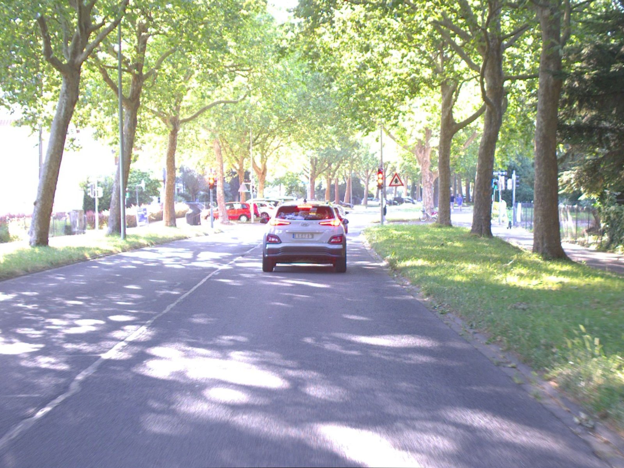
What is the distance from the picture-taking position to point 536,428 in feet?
29.1

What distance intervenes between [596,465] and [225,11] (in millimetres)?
44494

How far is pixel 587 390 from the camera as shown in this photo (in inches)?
392

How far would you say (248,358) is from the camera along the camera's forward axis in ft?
41.5

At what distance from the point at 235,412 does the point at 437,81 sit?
155 feet

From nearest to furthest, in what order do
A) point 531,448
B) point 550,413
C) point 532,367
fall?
point 531,448
point 550,413
point 532,367

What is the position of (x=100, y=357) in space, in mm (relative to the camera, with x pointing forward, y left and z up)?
(12691, 2015, -1166)

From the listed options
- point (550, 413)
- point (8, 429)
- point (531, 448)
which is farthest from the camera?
point (550, 413)

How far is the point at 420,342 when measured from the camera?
46.2ft

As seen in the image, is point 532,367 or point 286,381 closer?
point 286,381

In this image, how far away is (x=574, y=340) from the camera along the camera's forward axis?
12472mm

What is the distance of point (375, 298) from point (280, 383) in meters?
9.58

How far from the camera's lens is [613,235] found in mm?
49533

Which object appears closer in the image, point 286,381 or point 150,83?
point 286,381

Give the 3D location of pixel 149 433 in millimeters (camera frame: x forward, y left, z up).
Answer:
(8624, 1048, -1281)

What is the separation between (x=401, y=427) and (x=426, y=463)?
1074mm

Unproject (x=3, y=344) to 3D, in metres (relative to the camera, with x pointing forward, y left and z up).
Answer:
(13.91, 3.22, -1.14)

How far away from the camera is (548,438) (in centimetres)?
850

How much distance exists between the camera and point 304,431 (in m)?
8.73

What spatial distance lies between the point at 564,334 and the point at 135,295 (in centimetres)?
950

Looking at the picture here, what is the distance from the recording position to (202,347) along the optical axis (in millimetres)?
13472

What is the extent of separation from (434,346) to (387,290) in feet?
28.4

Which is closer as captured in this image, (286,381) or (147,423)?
(147,423)
